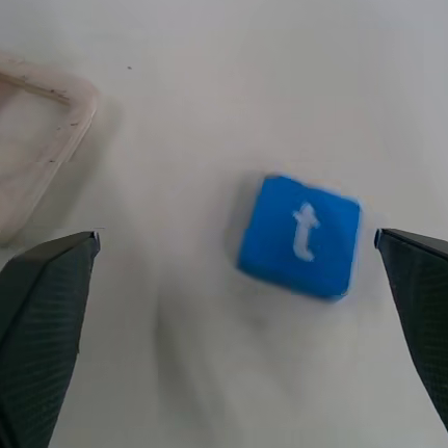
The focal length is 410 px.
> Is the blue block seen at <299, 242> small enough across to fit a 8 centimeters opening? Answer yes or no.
yes
